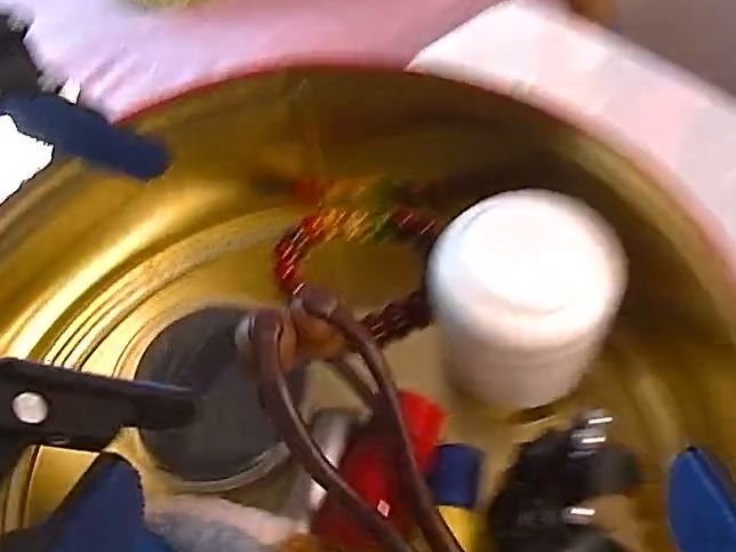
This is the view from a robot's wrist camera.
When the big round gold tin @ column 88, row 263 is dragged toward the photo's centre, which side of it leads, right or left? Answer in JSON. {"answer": "right"}
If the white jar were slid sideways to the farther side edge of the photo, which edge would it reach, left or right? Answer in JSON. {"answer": "left"}
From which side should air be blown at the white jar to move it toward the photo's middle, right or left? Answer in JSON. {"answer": "right"}
